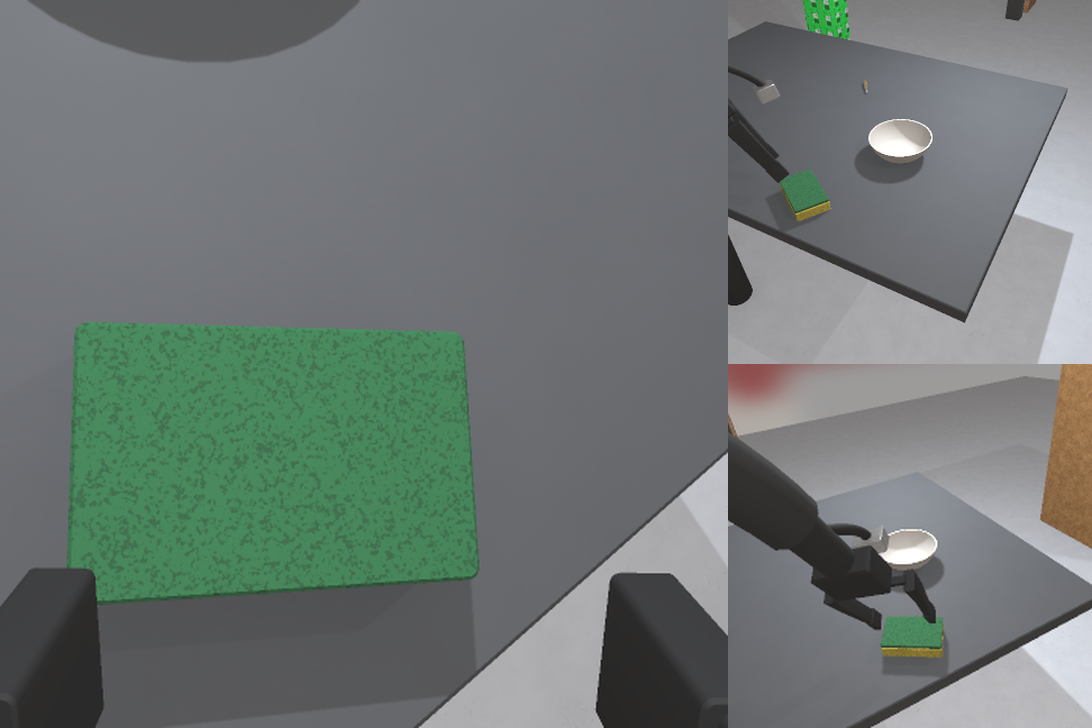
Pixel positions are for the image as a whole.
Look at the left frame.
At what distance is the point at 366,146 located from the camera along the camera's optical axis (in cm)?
23.6

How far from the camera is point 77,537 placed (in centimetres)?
16.4

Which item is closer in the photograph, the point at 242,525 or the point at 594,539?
the point at 242,525

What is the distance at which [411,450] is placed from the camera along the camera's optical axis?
0.191m

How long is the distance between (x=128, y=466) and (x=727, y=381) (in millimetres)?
203

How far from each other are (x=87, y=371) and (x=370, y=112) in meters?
0.127

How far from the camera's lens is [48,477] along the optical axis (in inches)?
7.51

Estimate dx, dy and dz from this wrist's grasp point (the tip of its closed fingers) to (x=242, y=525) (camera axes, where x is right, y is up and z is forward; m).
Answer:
(-0.027, 0.005, 0.061)

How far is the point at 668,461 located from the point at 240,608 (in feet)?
0.481

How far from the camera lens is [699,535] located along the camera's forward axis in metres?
0.963

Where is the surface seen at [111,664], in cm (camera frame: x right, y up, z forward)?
(-6.5, -7.7, 18.7)

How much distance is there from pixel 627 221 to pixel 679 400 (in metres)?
0.065

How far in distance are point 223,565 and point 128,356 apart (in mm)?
55

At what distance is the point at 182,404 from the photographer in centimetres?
17.6

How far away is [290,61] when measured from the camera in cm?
23.4

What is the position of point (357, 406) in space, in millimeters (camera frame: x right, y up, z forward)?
(-2, -11, 189)

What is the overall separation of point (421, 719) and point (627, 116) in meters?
0.215

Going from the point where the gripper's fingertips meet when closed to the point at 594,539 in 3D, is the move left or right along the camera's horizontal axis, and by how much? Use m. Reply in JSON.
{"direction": "right", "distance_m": 0.074}

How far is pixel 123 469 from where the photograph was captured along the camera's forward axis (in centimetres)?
16.9

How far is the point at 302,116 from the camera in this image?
9.12 inches

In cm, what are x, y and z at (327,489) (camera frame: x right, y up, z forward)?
(-0.9, -3.1, 18.2)
